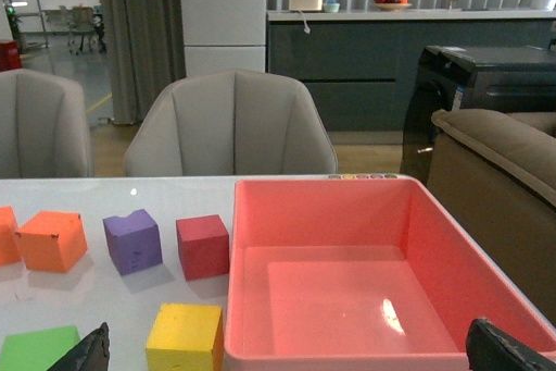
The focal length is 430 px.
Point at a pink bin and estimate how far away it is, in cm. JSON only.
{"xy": [361, 286], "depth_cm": 55.2}
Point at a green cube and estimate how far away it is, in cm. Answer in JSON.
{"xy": [28, 354], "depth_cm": 36.7}
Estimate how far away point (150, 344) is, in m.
0.382
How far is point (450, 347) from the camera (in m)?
0.456
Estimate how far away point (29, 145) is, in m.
1.035
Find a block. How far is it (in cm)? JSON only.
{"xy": [185, 341], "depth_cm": 38.5}
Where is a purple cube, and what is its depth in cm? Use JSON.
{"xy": [134, 234], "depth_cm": 56.0}
